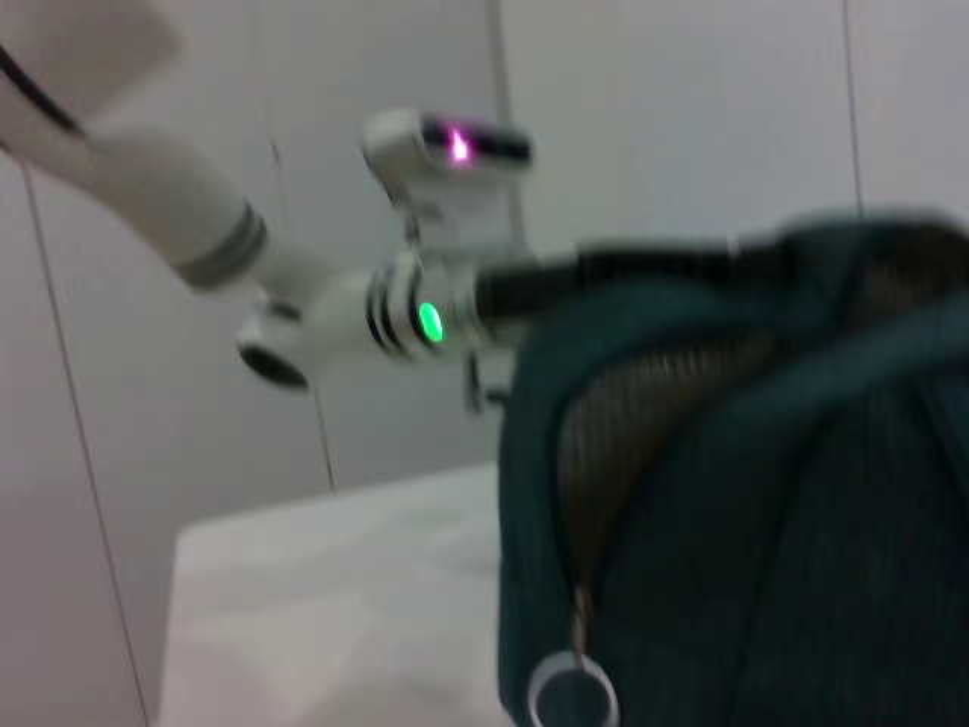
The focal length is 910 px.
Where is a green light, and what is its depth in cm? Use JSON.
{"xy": [429, 314], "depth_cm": 46.2}
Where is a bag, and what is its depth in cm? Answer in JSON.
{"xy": [735, 461], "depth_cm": 27.8}
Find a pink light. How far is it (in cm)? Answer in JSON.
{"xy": [459, 144], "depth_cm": 47.8}
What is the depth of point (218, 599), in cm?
63.3
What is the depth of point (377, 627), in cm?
56.2
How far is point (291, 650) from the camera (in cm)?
54.2
